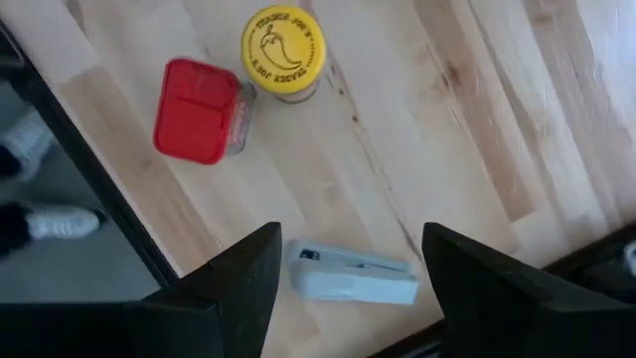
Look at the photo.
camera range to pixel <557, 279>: 6.6cm.
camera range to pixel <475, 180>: 31.3cm.
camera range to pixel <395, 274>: 30.5cm.
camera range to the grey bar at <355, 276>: 28.2cm.
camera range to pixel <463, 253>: 8.0cm.
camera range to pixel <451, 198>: 31.6cm.
